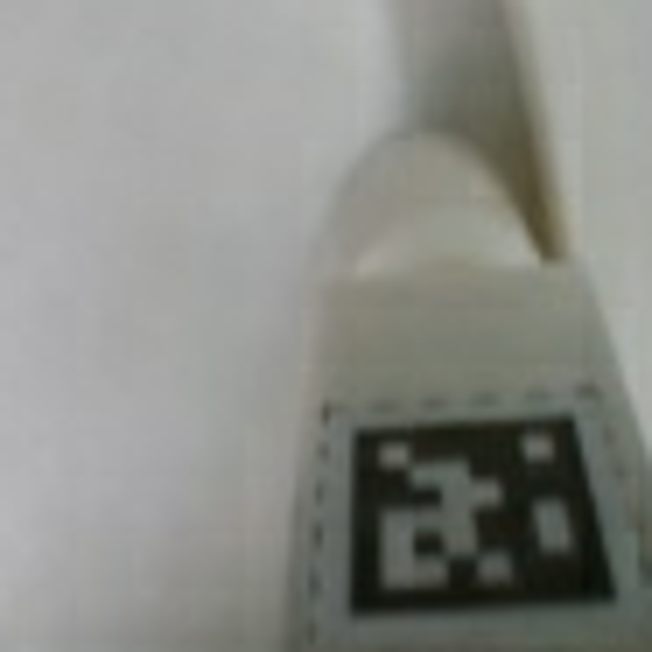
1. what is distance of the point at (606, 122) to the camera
approx. 4.9 inches
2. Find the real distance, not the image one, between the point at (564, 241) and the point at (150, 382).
approx. 2.4 inches
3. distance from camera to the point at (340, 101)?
approx. 5.9 inches
